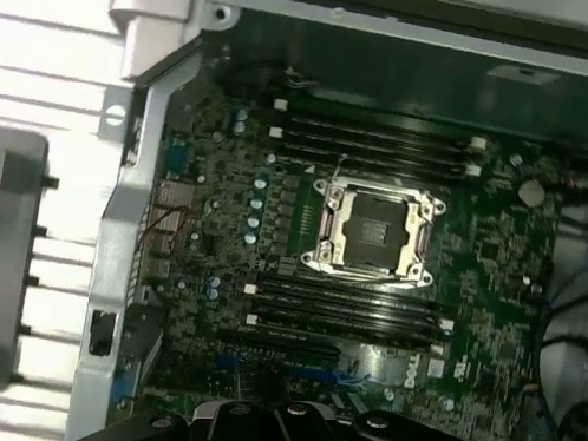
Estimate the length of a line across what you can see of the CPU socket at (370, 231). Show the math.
Physical size ≈ 8.3 cm
Edges: (320, 223), (428, 242)
Apparent size = √((428 - 320)² + (242 - 223)²) = 110 px
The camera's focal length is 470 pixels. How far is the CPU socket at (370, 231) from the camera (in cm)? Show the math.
Depth = focal length × physical size / apparent size = 470 × 8.3 / 110 = 35.5 cm
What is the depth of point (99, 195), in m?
0.367
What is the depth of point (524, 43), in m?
0.202
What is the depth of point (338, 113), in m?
0.346
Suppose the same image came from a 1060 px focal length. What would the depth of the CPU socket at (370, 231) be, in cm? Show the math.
Depth = focal length × physical size / apparent size = 1060 × 8.3 / 110 = 80.0 cm
